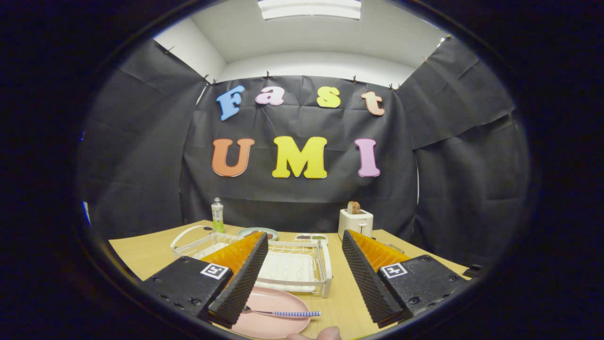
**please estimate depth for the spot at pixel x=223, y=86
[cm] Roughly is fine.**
102 cm.

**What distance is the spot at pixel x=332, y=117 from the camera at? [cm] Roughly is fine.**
105 cm.

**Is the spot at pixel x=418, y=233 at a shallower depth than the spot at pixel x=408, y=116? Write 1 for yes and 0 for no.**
1

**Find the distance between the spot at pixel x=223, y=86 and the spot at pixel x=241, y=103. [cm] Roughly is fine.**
39 cm.

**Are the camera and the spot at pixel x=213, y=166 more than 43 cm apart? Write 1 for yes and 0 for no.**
1

